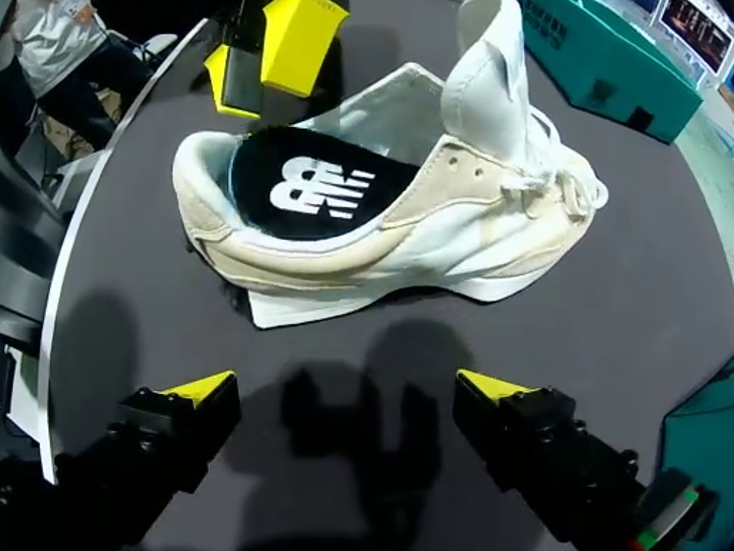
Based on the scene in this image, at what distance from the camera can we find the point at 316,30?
0.284ft

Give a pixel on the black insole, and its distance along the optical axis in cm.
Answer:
[304, 186], 14.1 cm

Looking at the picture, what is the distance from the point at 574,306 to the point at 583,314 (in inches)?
0.44

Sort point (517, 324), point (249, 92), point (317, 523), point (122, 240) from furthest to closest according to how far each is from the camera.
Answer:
point (122, 240) → point (517, 324) → point (317, 523) → point (249, 92)

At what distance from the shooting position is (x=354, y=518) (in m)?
0.147

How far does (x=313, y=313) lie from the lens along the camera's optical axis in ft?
0.610

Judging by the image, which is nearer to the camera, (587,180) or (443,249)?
(443,249)

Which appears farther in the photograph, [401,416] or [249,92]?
[401,416]

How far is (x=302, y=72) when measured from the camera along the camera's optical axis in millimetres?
94

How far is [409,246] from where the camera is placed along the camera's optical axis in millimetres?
125

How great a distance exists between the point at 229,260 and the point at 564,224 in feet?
0.622

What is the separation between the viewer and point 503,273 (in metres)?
0.167

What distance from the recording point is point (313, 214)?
0.445 feet

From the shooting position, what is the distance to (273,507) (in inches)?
5.81

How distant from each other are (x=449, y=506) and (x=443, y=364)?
100 mm

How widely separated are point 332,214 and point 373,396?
0.112 metres

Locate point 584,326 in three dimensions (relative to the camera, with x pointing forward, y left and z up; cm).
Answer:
(19.3, -17.4, -4.1)

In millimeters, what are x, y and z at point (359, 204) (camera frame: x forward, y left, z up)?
(143, 4, 34)
